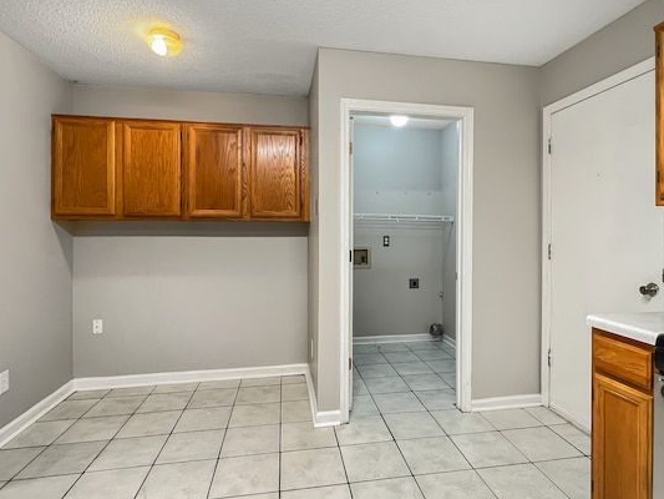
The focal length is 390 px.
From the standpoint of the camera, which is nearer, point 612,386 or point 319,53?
point 612,386

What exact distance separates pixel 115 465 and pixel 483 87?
3350mm

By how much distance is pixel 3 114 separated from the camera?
257 cm

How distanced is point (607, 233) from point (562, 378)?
1.08 meters

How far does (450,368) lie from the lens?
3.73 m

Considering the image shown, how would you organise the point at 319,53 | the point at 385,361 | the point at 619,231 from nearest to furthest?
the point at 619,231, the point at 319,53, the point at 385,361

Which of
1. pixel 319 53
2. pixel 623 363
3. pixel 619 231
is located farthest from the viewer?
pixel 319 53

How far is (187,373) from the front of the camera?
352cm

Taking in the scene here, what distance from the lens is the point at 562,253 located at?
2615 mm

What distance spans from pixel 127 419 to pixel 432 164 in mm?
4045

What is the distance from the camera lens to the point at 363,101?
2.63 m

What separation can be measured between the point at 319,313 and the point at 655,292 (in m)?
1.95

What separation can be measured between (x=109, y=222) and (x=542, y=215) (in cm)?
351

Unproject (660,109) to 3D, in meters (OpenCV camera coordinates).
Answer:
(1.46, -0.62, 1.63)

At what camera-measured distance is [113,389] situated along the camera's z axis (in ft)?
11.1

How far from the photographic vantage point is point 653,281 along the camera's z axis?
1975 mm

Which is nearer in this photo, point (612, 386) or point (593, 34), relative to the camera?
point (612, 386)

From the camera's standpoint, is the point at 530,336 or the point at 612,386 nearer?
the point at 612,386

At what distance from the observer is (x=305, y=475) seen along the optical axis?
2062mm

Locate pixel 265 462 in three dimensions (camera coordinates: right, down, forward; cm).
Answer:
(-37, 120, 221)

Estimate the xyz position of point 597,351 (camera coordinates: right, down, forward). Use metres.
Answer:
(1.14, 0.44, 1.59)

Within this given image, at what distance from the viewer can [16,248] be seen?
269 cm

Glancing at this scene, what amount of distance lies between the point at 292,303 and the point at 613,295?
252 centimetres
